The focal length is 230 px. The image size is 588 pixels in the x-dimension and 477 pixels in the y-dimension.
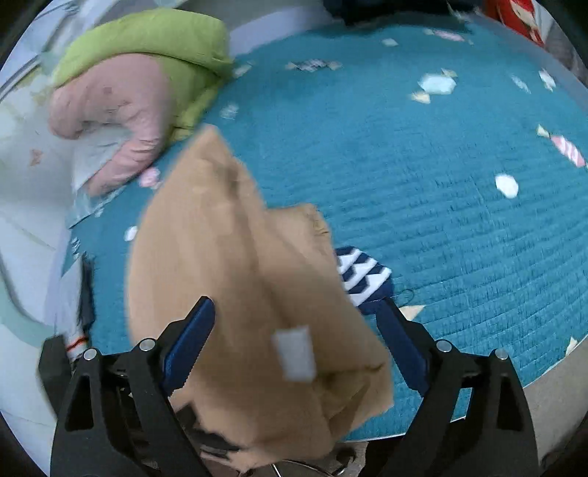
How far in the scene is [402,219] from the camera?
0.23 m

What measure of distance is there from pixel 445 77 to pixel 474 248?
0.36 meters

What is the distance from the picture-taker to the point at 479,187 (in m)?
0.20

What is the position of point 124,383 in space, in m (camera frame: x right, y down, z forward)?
(-0.060, 0.051, 0.052)

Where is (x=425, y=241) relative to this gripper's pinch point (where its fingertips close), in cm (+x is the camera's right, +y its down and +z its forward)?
(13.3, -3.6, 7.6)

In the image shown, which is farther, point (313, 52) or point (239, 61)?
point (239, 61)

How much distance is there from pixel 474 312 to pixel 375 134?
25.9cm

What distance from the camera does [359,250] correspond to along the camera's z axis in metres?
0.23

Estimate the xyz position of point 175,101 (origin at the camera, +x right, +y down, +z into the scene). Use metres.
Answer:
(-0.325, -0.382, 0.479)

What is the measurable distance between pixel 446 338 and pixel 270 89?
56.8 cm

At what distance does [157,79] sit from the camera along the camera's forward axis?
0.40 meters

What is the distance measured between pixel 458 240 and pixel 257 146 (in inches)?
13.12

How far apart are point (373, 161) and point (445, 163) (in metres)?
0.10

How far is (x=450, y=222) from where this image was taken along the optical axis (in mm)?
201

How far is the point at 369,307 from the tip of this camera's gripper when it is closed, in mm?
104

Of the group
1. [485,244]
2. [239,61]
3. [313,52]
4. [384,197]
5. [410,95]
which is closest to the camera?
[485,244]

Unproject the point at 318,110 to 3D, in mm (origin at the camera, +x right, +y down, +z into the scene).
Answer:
(43, -226, 351)

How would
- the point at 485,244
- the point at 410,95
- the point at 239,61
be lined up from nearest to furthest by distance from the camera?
the point at 485,244 → the point at 410,95 → the point at 239,61

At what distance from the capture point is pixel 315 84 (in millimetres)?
394

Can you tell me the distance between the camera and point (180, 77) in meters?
0.45

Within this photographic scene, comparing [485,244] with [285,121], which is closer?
[485,244]

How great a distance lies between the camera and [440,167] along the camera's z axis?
22.8 cm

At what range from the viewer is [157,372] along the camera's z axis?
6.0cm

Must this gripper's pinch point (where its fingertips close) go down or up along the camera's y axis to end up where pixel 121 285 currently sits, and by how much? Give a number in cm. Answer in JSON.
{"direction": "down", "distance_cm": 5.8}

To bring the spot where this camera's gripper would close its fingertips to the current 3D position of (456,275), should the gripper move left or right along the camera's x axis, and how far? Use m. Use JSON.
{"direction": "right", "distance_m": 0.158}

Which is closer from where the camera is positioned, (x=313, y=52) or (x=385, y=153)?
(x=385, y=153)

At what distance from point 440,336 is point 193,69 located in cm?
78.7
